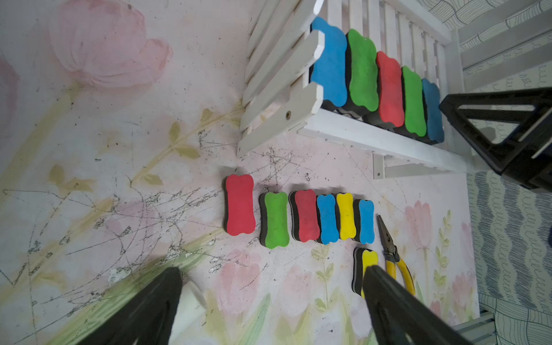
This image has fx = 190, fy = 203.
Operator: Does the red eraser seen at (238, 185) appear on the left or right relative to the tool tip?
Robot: left
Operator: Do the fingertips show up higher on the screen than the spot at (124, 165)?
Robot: no
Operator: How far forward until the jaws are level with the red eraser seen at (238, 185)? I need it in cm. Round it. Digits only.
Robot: 15
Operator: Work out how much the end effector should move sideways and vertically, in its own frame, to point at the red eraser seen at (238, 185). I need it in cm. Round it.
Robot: 4 to the left / 4 down
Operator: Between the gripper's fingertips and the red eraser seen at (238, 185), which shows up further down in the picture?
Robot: the gripper's fingertips
